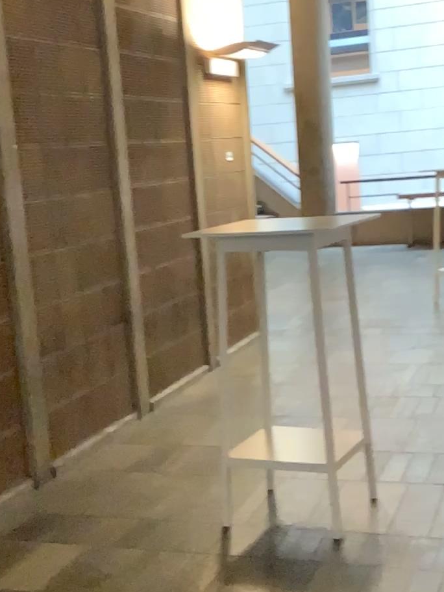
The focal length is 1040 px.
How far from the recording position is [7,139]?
15.4 feet

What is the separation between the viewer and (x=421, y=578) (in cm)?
350

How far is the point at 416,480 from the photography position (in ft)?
14.6

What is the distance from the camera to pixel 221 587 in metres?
3.52
